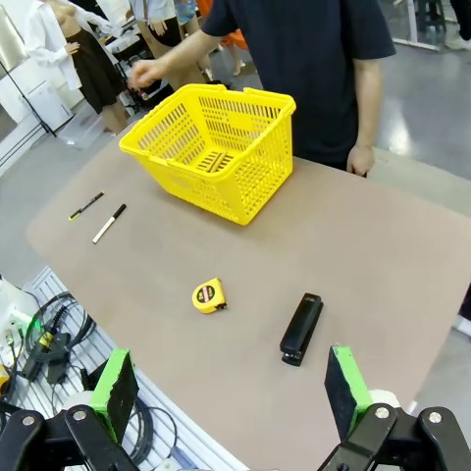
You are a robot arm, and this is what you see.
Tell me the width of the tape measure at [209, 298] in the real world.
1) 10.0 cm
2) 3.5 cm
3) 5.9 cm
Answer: 3
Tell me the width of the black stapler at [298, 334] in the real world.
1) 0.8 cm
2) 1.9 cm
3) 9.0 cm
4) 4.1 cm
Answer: 4
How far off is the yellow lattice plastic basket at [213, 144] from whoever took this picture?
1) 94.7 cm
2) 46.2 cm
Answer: 1
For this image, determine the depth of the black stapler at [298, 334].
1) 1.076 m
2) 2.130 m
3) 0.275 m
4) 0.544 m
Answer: 4
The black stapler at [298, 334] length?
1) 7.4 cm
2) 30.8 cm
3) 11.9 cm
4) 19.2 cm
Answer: 3
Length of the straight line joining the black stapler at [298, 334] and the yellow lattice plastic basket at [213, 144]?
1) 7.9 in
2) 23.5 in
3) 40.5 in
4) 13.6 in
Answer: 2
